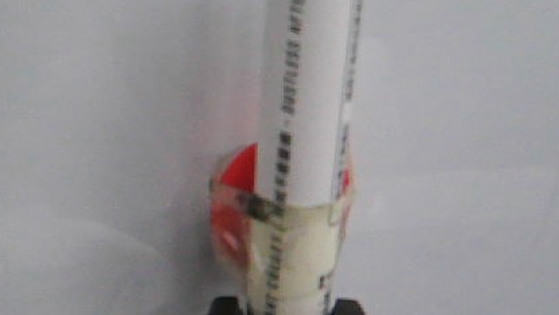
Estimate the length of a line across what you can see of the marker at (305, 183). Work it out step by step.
True span ≈ 1.4 cm
Edges: (255, 180), (343, 186)
Span in pixels = √((343 − 255)² + (186 − 180)²) = 88 px
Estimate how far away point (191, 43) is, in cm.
14.0
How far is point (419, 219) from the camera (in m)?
0.175
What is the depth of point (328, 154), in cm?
10.4
